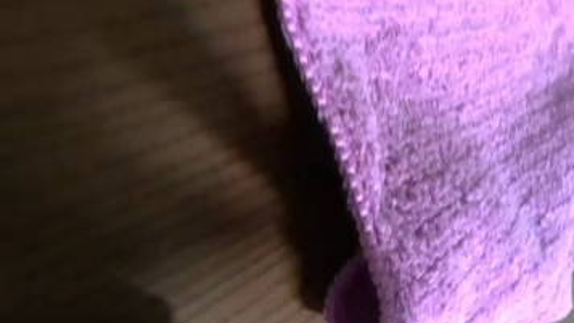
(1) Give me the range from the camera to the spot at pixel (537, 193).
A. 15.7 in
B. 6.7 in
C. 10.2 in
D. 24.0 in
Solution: B. 6.7 in
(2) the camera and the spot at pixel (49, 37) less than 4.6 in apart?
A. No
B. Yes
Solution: B. Yes
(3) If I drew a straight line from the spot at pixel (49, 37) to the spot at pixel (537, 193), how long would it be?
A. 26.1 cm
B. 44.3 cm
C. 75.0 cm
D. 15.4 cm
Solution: D. 15.4 cm
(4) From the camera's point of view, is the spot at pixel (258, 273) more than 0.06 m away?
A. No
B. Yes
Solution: B. Yes
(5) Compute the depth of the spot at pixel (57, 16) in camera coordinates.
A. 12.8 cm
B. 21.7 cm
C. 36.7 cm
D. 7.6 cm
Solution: D. 7.6 cm
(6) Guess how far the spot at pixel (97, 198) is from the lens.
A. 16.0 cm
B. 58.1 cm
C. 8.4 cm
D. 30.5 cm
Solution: C. 8.4 cm
